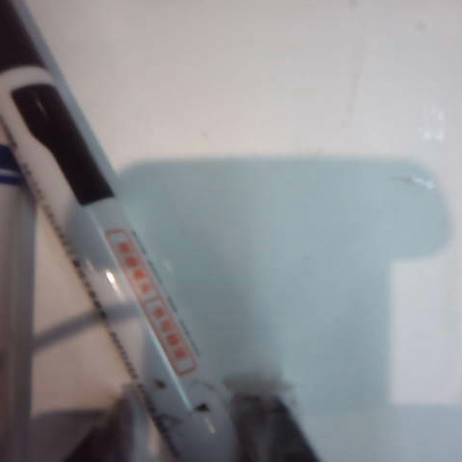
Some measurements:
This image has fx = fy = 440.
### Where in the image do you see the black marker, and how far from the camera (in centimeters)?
82,191, 9.3 centimetres

